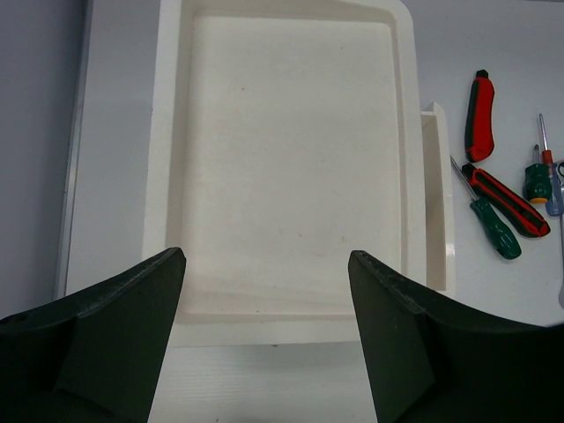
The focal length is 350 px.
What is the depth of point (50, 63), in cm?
47.6
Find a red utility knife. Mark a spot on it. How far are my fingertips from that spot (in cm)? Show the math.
Where the fingertips would meet: at (265, 256), depth ≈ 14.9 cm
Red utility knife: at (478, 138), depth ≈ 51.2 cm
Forward = object depth - fingertip depth = 51.2 - 14.9 = 36.3 cm
Right of the fingertips ≈ 30.6 cm
Down from the fingertips ≈ -13.4 cm
Distance = sqrt(forward^2 + right^2 + down^2) = sqrt(36.3^2 + 30.6^2 + (-13.4)^2) = 49.3 cm
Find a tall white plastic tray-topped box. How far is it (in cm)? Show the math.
Pixel: (286, 152)
Edge pixels: (148, 172), (423, 172)
Size in the image = 423 - 148 = 275 px
Actual size ≈ 19.5 cm
Distance from the camera = focal length * actual size / size in the image = 350 * 19.5 / 275 = 24.8 cm
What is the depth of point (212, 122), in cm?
25.9
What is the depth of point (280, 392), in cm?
46.2
